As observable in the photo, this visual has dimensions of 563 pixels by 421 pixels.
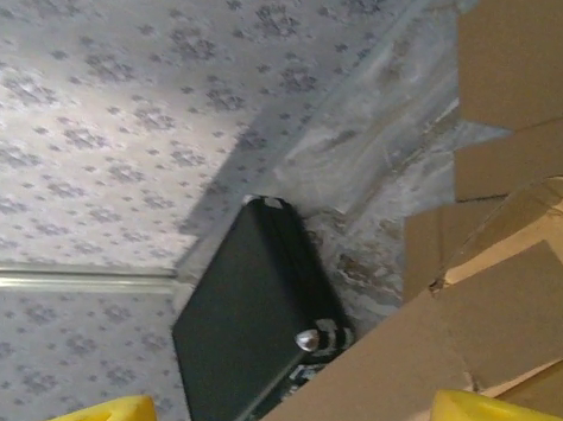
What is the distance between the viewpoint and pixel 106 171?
2.027ft

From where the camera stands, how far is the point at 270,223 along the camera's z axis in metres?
0.521

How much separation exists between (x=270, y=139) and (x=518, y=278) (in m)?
0.477

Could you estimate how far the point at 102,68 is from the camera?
0.474 meters

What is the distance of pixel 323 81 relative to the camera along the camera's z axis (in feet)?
1.807

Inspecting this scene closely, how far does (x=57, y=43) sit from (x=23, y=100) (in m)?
0.088

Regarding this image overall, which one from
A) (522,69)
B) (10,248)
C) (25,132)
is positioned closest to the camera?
(522,69)

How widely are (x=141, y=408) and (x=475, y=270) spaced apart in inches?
5.77

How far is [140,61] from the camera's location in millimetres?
476

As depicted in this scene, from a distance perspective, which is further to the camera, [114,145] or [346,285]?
[114,145]

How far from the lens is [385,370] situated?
0.206m

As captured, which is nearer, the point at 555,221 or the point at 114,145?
the point at 555,221

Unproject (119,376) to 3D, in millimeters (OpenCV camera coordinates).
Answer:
(-287, 294, 805)

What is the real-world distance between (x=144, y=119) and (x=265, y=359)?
307mm

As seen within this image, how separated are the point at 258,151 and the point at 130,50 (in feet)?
0.748

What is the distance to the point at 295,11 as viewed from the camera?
46.0cm

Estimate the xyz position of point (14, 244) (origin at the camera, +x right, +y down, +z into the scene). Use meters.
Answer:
(-0.422, 0.055, 0.735)

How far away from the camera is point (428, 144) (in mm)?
414

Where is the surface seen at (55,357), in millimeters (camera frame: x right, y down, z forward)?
(-381, 248, 767)

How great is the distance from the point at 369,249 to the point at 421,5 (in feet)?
0.776

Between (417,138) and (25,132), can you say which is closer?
(417,138)

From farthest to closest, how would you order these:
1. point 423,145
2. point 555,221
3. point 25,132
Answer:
point 25,132 > point 423,145 > point 555,221

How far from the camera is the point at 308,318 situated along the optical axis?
44.0cm
